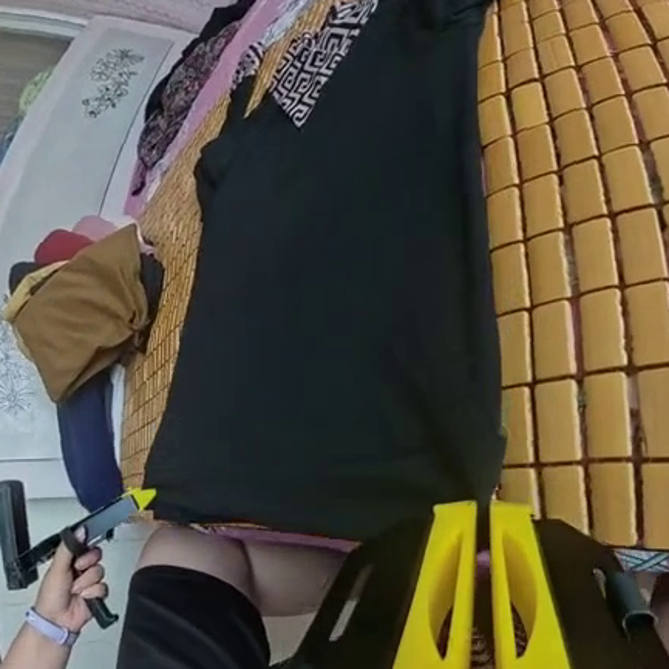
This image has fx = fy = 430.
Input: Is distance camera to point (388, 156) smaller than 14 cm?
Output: No.
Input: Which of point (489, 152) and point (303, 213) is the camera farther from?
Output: Point (303, 213).
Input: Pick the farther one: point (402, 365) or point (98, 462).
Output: Point (98, 462).
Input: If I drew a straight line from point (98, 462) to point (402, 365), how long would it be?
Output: 82.3 cm.
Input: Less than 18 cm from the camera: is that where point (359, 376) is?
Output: No.
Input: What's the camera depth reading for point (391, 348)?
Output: 26.0 cm.
